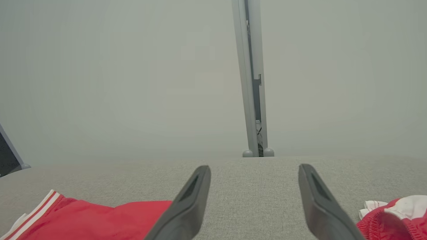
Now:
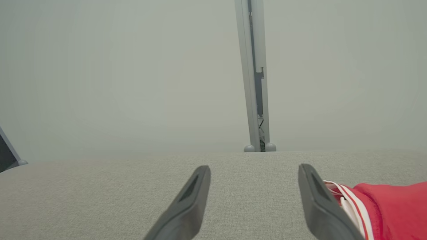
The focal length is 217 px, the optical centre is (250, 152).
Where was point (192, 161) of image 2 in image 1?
[189, 166]
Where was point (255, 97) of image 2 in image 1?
[253, 103]
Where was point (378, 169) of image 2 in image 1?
[370, 174]
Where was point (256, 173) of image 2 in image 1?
[250, 178]
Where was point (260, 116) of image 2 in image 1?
[258, 121]
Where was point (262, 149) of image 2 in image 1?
[260, 154]
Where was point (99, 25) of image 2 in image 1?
[102, 33]
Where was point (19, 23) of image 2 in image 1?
[24, 31]
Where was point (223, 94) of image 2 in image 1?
[221, 100]
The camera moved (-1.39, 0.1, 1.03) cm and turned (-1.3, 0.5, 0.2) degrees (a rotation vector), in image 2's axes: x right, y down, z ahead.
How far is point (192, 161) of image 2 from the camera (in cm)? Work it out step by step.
In image 1: (189, 166)
Lens distortion: small
Corrected for the turn = (189, 166) rotated by (1.3, -0.5, -0.2) degrees = (187, 161)
Shift in x = 187 - 192 = -5 px, too small to triangulate
Depth by eye: about 47.0 cm
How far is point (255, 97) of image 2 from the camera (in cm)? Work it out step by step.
In image 1: (253, 103)
Lens distortion: small
Corrected for the turn = (253, 103) rotated by (1.3, -0.5, -0.2) degrees = (251, 98)
Shift in x = 251 - 255 = -4 px, too small to triangulate
Depth by eye: about 72.3 cm
